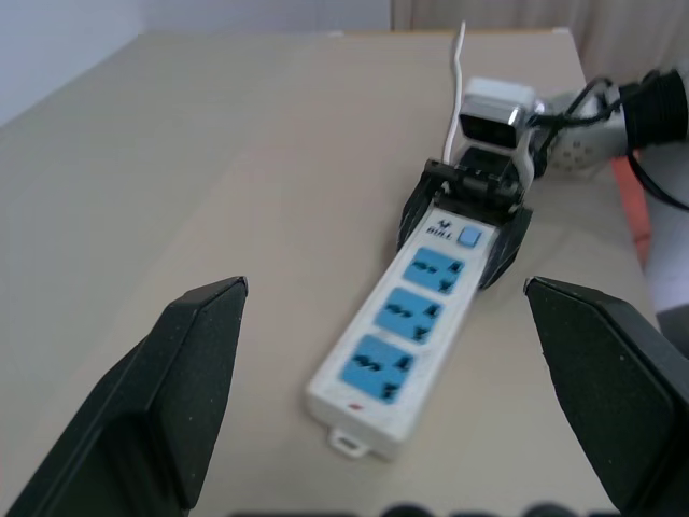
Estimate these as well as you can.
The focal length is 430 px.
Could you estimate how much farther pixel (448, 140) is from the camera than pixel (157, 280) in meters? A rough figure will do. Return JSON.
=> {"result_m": 0.11}
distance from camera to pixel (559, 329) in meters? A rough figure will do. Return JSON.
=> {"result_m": 0.09}
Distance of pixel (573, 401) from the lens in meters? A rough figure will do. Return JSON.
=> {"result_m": 0.08}
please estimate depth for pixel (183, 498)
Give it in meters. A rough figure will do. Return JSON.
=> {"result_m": 0.07}
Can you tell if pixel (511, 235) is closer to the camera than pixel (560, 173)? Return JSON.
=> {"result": true}
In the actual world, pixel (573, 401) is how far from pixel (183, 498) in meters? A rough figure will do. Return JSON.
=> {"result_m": 0.07}
